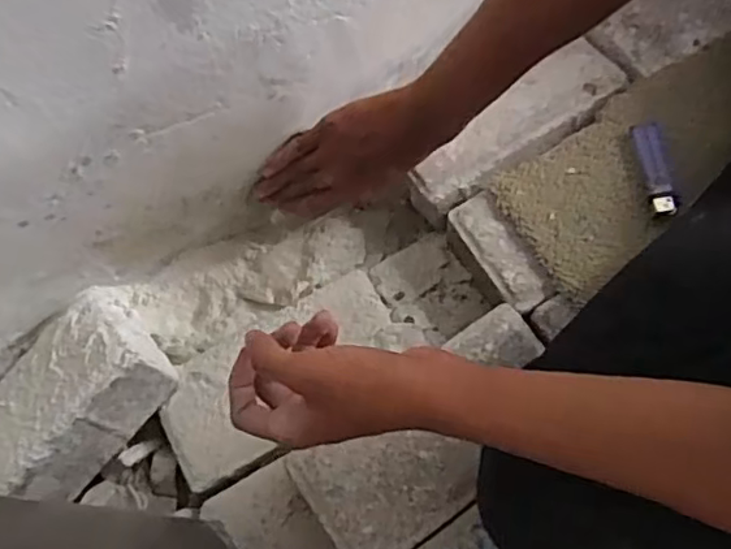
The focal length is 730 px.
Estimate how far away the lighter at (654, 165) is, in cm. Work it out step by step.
Opposite edges: (642, 124), (668, 217)
Physical size ~ 7.8 cm
Size in pixels = sqrt((668 - 642)**2 + (217 - 124)**2) = 97 px
Distance from the camera = focal length * physical size / size in pixels = 730 * 7.8 / 97 = 58.7 cm
